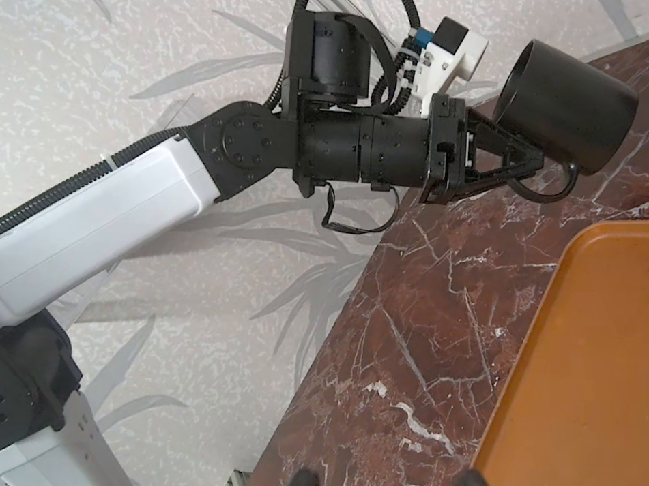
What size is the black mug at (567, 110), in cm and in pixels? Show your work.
Physical span ~ 10.6 cm
Edges: (507, 80), (624, 139)
Span in the image = sqrt((624 - 507)**2 + (139 - 80)**2) = 131 px
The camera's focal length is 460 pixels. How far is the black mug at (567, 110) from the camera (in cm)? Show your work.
Depth = focal length * physical span / span in the image = 460 * 10.6 / 131 = 37.2 cm
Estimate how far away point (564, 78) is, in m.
0.374
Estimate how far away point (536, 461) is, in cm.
35.0
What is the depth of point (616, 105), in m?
0.376
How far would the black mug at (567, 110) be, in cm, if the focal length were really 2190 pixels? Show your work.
Depth = focal length * physical span / span in the image = 2190 * 10.6 / 131 = 177.2 cm
